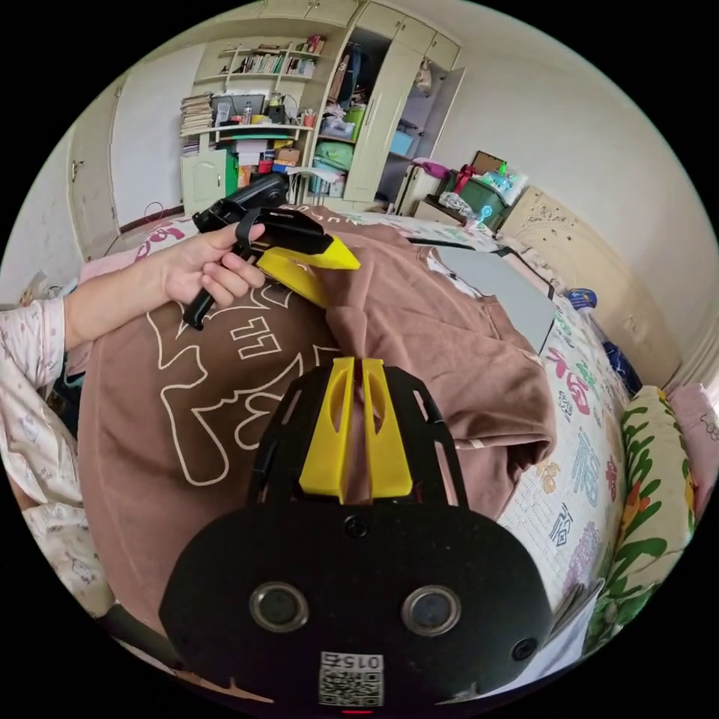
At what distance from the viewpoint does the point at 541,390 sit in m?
0.29

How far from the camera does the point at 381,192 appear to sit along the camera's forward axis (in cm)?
288.0

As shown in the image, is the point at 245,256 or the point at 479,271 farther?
the point at 479,271

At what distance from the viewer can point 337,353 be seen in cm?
28.2

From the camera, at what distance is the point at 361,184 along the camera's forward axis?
2.47 metres

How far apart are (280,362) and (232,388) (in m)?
0.07

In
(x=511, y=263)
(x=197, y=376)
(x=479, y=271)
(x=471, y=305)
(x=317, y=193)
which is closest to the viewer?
(x=197, y=376)

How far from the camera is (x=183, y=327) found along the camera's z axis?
244 millimetres

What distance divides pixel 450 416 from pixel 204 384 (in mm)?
313

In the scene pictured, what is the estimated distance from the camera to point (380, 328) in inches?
12.98

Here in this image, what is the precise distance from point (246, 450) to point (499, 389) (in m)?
0.38

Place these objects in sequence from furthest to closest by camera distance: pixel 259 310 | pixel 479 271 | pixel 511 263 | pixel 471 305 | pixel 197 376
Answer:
pixel 511 263 → pixel 479 271 → pixel 471 305 → pixel 259 310 → pixel 197 376

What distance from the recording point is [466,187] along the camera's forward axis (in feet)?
5.64

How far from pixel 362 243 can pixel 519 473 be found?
63.4 centimetres

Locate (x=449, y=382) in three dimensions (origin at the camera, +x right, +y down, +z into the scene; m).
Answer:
(0.136, 0.028, 0.299)

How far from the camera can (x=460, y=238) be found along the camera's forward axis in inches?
45.33

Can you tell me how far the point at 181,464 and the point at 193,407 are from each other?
0.07 m

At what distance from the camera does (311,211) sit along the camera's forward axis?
68.8cm

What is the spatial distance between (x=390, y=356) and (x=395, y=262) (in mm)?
330

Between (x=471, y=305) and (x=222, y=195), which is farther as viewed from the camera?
(x=222, y=195)

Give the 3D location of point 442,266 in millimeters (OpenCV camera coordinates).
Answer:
(270, -309, 606)

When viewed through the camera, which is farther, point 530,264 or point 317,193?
point 317,193

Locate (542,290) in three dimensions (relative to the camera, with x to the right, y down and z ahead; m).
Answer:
(1.360, -0.531, 1.151)
